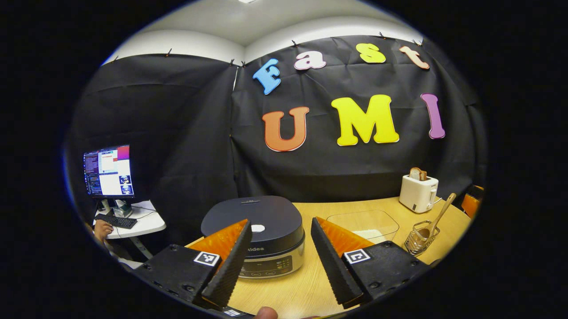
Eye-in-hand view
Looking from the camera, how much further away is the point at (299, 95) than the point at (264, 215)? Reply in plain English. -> The gap is 49.4 cm.
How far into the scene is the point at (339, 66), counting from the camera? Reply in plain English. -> It's 58.8 cm away.
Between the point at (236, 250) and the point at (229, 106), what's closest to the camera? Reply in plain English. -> The point at (236, 250) is in front.
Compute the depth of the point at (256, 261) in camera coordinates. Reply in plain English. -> It's 17.6 cm away.
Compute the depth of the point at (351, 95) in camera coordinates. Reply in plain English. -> Looks like 58.6 cm.
